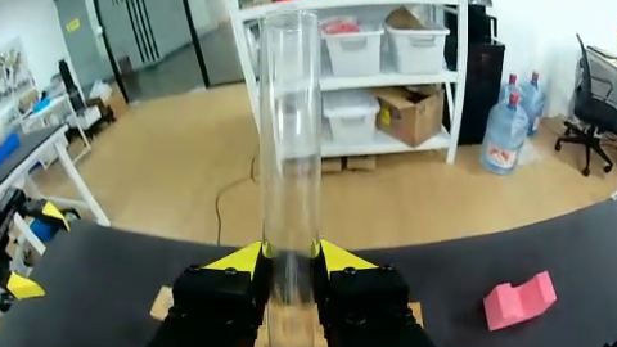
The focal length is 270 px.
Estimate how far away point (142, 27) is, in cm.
301.1
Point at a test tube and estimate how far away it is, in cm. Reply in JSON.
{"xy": [289, 52], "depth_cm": 8.8}
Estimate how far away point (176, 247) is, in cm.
36.7
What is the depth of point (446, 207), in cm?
124.2
